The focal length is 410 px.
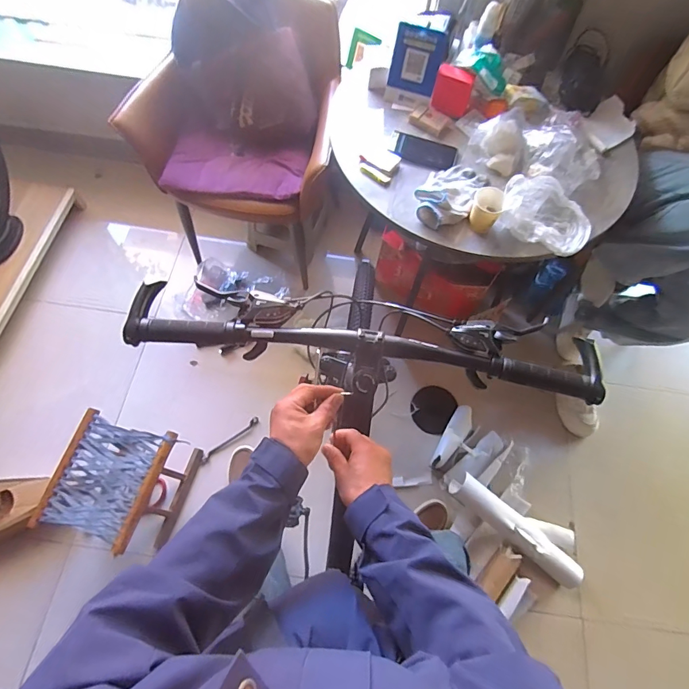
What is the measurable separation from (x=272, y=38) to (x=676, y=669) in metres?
2.337

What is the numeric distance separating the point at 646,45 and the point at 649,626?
1815mm

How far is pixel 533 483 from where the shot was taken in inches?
53.10

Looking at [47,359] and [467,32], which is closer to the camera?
[467,32]

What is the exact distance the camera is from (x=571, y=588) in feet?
4.044

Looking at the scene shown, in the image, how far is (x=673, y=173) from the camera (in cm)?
101.0

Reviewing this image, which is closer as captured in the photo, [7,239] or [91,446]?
[91,446]

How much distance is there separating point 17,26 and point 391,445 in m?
2.009

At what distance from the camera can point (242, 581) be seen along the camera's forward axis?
1.479ft

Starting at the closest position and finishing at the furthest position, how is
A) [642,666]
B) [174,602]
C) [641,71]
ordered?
[174,602] → [641,71] → [642,666]

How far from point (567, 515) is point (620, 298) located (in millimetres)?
731

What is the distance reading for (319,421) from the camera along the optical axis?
1.865 feet

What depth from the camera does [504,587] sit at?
3.905 ft

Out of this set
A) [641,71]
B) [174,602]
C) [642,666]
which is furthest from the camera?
[642,666]

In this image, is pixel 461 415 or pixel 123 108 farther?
pixel 461 415

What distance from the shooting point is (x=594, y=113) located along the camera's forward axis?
42.19 inches

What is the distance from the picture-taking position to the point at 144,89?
1.140 metres

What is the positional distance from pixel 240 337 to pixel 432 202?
0.534 metres

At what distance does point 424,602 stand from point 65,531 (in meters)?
1.225

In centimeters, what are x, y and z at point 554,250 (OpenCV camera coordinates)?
(44.8, -20.0, 87.2)

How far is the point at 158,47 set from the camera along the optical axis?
1.754m

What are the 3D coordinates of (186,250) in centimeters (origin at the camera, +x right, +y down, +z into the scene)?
(-62.8, -37.4, 166.0)

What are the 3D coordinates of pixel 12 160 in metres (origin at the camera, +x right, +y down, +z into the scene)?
(-1.221, -0.677, 1.542)
